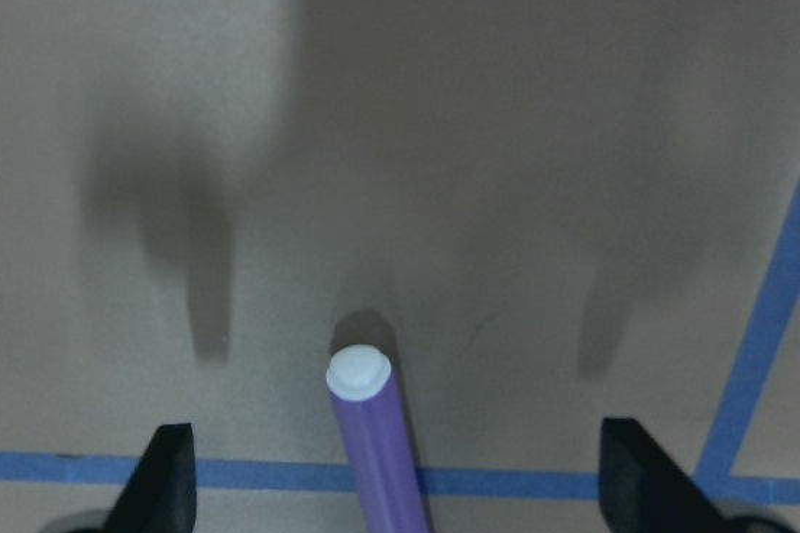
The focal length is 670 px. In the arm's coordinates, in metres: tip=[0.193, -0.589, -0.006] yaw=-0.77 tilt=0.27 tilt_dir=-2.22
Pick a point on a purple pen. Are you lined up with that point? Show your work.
Purple pen: pixel (360, 380)
Where the gripper would land: (392, 433)
Gap right in the picture ≈ -0.007 m
Gap up in the picture ≈ 0.017 m
Picture right, in the arm's axes = (cos(yaw), sin(yaw)) = (cos(-0.77), sin(-0.77)) = (0.718, -0.696)
Picture up, in the arm's axes = (-sin(yaw), cos(yaw)) = (0.696, 0.718)
Move = gap right * picture right + gap up * picture up = -0.007 * (0.718, -0.696) + 0.017 * (0.696, 0.718) = (0.007, 0.017) m
New position = tip + move = (0.193, -0.589) + (0.007, 0.017) = (0.200, -0.572) m
Length of the move = sqrt(0.007^2 + 0.017^2) = 0.018 m
Lined up (within 0.02 m)? 0.018 < 0.02, so yes
